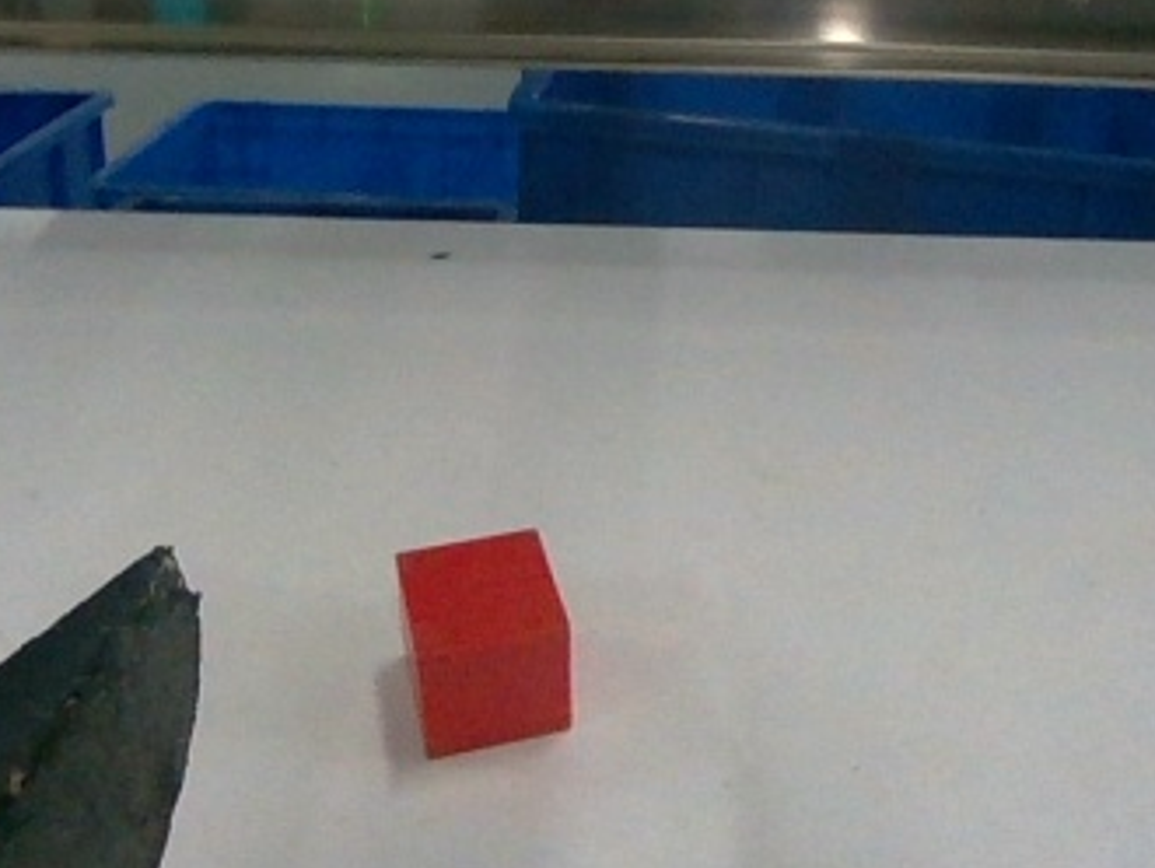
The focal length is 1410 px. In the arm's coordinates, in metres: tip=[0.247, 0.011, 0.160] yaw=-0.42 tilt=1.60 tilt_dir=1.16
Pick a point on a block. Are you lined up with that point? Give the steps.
Block: pixel (488, 638)
Where the gripper would land if lowered vertically: below the picture
Error right in the picture ≈ -0.049 m
Error up in the picture ≈ 0.163 m
Picture right, in the arm's axes = (cos(yaw), sin(yaw)) = (cos(-0.42), sin(-0.42)) = (0.913, -0.408)
Picture up, in the arm's axes = (-sin(yaw), cos(yaw)) = (0.408, 0.913)
Move = error right · picture right + error up · picture up = -0.049 · (0.913, -0.408) + 0.163 · (0.408, 0.913) = (0.022, 0.169) m
Target = tip + move = (0.247, 0.011) + (0.022, 0.169) = (0.269, 0.180) m
Length of the move = √(0.022² + 0.169²) = 0.170 m
Lined up (within 0.02 m)? 0.170 ≥ 0.02, so no
